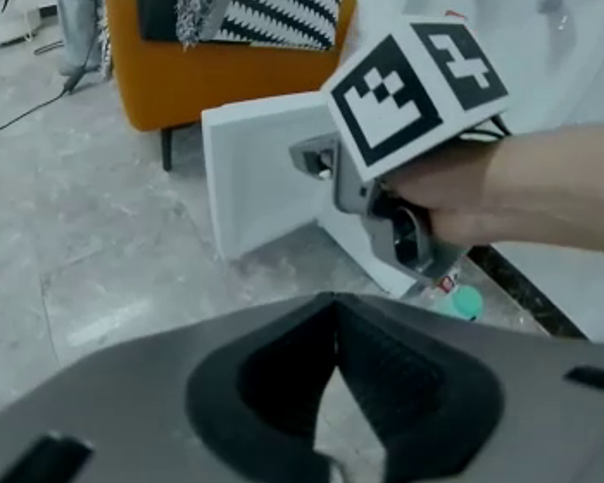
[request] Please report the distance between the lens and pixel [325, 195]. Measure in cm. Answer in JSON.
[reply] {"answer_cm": 63.4}
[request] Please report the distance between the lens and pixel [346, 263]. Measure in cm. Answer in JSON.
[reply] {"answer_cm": 68.3}
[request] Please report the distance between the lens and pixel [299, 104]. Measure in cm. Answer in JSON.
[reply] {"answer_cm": 34.7}
